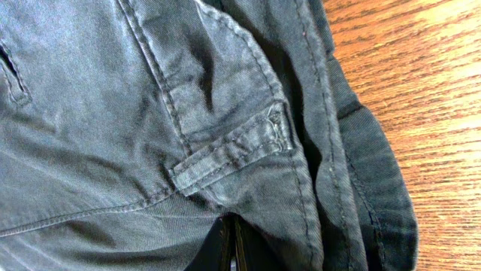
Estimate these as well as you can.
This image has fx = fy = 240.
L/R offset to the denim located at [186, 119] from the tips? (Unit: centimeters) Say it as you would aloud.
Two centimetres left.
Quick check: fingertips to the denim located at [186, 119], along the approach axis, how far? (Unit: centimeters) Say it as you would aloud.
One centimetre.
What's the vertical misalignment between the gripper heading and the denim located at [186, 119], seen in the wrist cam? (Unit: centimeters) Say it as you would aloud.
Four centimetres up.
